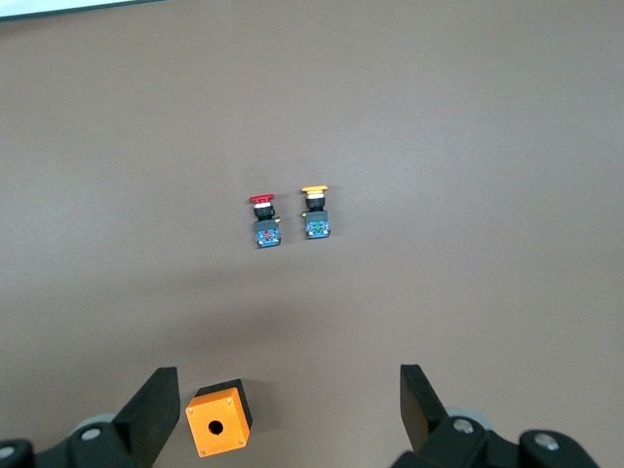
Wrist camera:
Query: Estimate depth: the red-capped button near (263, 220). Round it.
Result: 56 cm
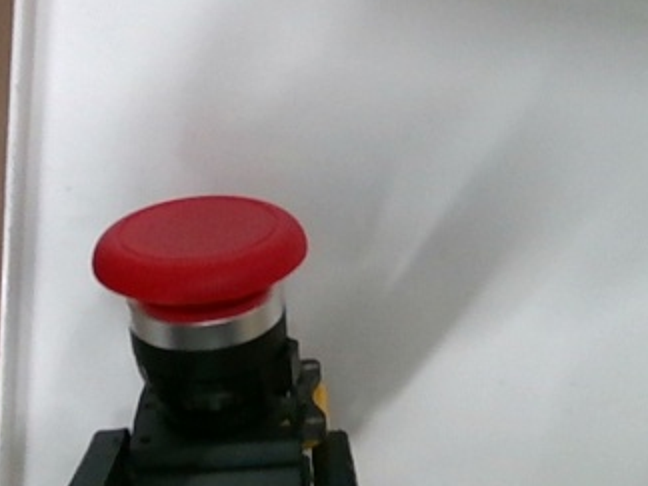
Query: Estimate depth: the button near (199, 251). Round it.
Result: 13 cm
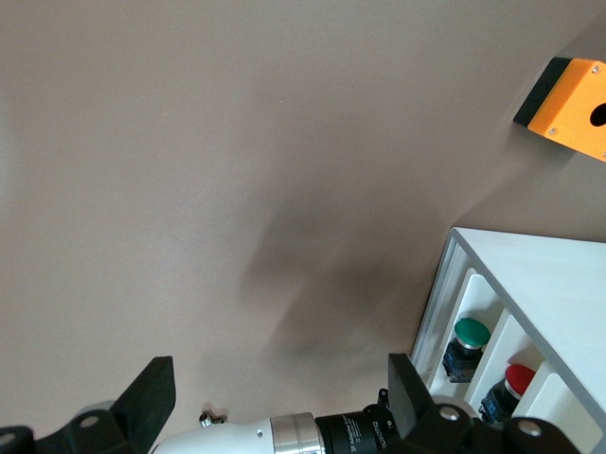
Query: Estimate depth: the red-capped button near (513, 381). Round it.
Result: 39 cm
